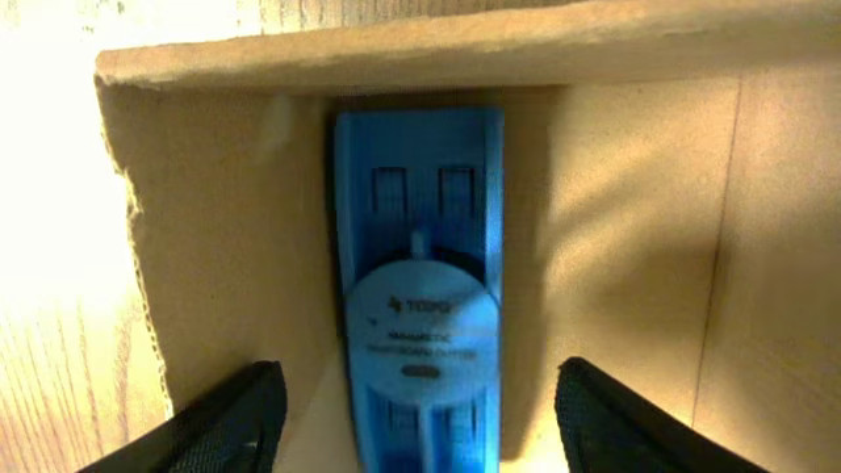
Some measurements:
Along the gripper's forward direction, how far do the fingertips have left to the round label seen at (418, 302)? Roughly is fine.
Roughly 5 centimeters
